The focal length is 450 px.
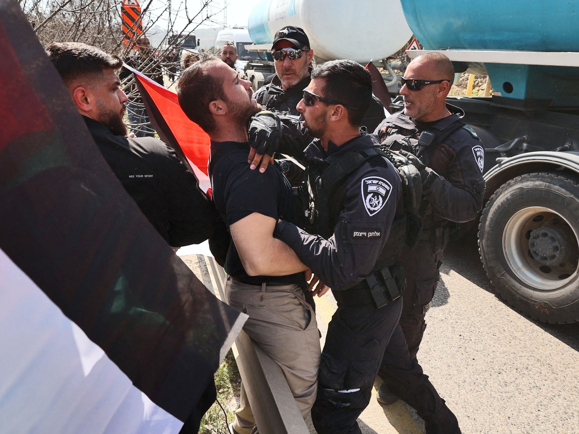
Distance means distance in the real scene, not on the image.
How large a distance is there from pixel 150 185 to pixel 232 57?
19.4ft

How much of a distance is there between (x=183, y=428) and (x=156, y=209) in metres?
0.75

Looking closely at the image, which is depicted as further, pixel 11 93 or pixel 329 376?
pixel 329 376

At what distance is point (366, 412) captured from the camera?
106 inches

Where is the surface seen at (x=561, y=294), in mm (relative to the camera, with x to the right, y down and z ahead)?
(1960, 559, 3212)

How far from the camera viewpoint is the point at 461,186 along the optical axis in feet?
8.25

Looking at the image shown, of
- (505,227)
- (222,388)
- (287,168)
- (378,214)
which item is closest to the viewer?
(378,214)

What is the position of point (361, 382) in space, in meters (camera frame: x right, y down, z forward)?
(0.30, 0.71, 1.91)

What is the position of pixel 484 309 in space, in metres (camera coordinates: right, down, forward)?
(1.60, 0.76, 3.67)

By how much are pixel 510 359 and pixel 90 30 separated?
13.5 ft

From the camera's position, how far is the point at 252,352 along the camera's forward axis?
184 cm

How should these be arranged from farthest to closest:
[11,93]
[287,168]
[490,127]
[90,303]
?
[490,127], [287,168], [90,303], [11,93]

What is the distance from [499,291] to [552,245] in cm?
59

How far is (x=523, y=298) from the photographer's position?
3.49 m

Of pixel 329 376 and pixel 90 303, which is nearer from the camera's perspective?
pixel 90 303

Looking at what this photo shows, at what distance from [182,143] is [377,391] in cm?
205

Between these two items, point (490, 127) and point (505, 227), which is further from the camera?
point (490, 127)

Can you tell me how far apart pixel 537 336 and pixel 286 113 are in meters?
2.46

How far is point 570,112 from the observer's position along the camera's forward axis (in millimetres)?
4198

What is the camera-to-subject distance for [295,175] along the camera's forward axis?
2.46 meters

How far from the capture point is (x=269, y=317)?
71.6 inches

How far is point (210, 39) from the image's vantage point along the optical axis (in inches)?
925

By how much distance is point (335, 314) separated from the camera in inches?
82.2
